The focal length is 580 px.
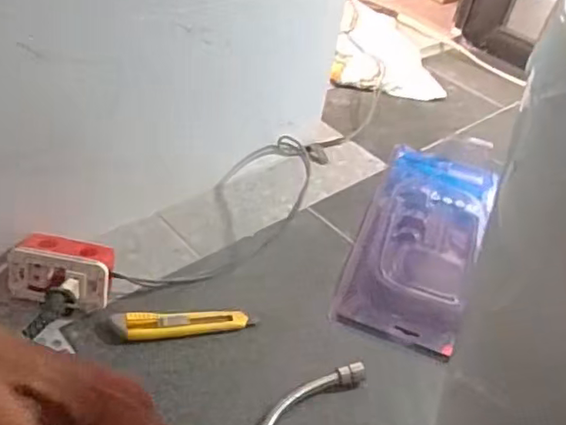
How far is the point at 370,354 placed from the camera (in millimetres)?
660

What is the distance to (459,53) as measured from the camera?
1358 millimetres

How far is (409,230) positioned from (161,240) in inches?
13.06

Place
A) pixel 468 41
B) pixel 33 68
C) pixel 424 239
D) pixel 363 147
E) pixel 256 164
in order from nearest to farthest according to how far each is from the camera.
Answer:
pixel 33 68 < pixel 424 239 < pixel 256 164 < pixel 363 147 < pixel 468 41

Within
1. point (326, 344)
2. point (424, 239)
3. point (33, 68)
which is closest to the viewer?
point (33, 68)

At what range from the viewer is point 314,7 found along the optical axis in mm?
795

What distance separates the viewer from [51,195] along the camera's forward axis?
637mm

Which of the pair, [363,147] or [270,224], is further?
[363,147]

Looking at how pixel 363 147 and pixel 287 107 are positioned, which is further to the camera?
pixel 363 147

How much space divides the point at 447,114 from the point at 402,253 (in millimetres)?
499

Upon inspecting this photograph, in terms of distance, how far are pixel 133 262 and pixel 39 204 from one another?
0.464 ft

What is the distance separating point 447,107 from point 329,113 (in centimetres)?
27.3

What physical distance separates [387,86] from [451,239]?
425 mm

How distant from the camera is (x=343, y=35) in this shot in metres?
1.256

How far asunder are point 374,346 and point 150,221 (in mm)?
333

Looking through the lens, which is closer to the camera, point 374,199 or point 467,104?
point 374,199

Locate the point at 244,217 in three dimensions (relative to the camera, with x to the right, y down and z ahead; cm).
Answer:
(-5.5, 0.7, 81.6)

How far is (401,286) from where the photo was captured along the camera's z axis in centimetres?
72.6

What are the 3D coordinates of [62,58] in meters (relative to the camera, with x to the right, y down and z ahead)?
(-0.214, -0.150, 0.556)

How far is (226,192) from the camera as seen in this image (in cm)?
84.7

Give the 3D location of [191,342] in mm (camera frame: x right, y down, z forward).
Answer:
(-101, 143, 639)

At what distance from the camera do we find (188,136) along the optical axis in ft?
2.506

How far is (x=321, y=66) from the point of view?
897mm
